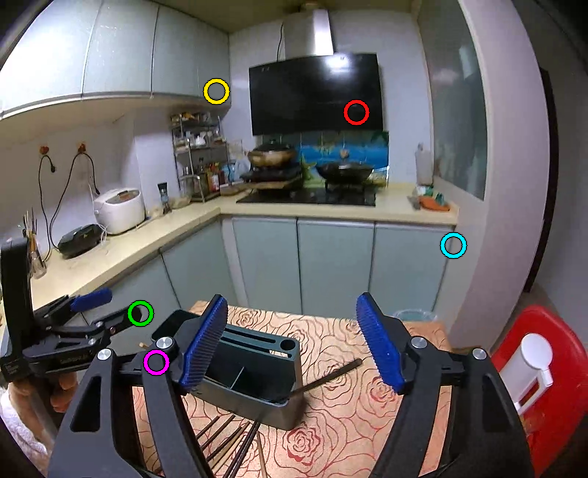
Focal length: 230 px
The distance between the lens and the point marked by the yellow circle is 50.0 inches.
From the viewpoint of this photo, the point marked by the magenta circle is 2.4 inches away.
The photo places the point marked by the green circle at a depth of 6.7 inches.
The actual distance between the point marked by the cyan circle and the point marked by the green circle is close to 43.2 inches.
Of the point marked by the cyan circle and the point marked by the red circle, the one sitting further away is the point marked by the red circle.
